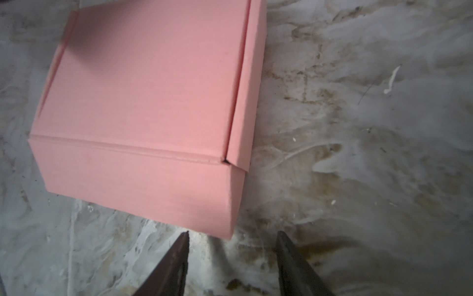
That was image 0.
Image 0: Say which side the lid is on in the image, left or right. Left.
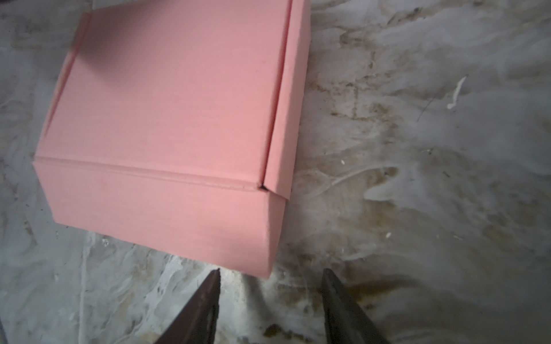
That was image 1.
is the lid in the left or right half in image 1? Left.
